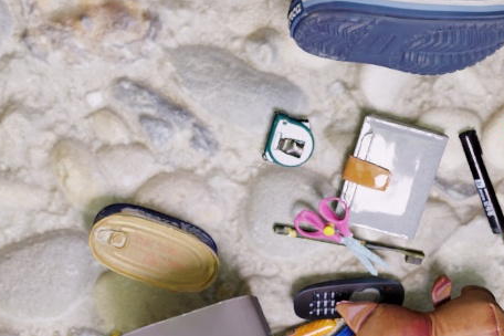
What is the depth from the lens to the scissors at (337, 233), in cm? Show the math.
Edge pixels: (319, 201), (375, 275)
Real size across the view ≈ 10.8 cm
Size in pixels = √((375 − 319)² + (275 − 201)²) = 93 px
Focal length ≈ 1010 px
Distance from the camera = focal length × real size ÷ size in pixels = 1010 × 10.8 ÷ 93 = 117.3 cm
